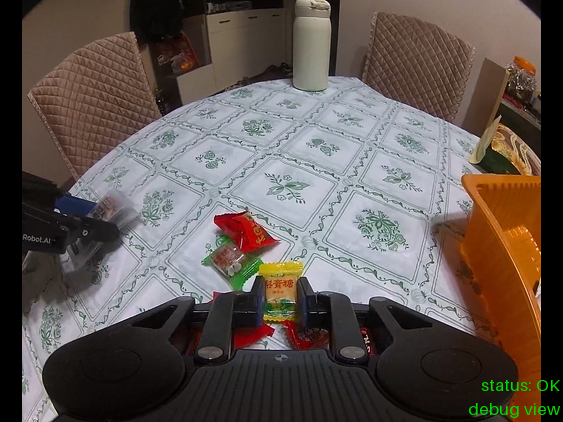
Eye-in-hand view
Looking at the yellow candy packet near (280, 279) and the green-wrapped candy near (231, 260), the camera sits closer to the yellow candy packet.
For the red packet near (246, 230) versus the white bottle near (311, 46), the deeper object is the white bottle.
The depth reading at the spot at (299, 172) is 9.8 inches.
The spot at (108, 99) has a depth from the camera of 23.5 inches.
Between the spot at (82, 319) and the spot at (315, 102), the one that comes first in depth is the spot at (82, 319).
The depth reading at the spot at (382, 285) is 6.7 inches.
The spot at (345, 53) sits 39.6 inches from the camera.
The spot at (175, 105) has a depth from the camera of 69.3 inches.
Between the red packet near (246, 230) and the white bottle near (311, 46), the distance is 14.2 inches.
